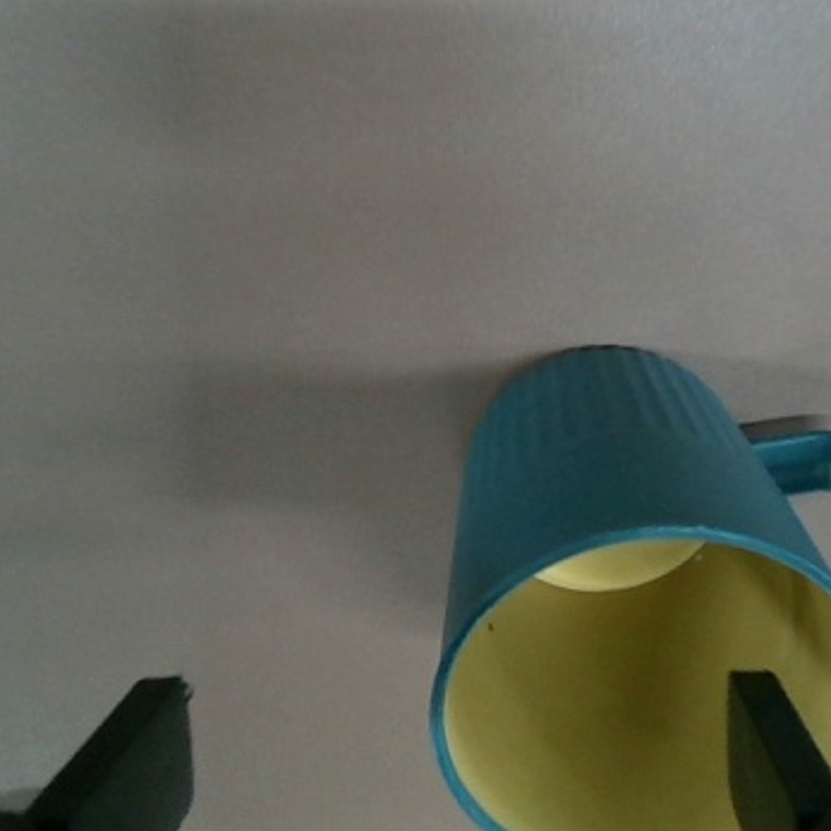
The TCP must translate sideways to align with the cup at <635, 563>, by 4.4 cm to the right.
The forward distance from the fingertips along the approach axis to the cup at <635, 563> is 9.3 cm.
